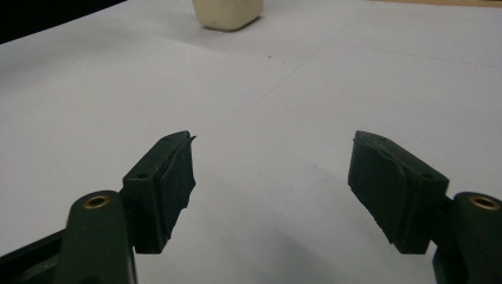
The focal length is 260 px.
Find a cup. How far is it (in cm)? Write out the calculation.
Location: (229, 13)
Endpoints: (195, 15), (261, 15)
Size in the image = 261 - 195 = 66 px
Actual size ≈ 9.1 cm
Depth = focal length × actual size / size in the image = 260 × 9.1 / 66 = 35.8 cm
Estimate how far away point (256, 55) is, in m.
0.29
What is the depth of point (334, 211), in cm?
14.0
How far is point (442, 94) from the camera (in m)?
0.20
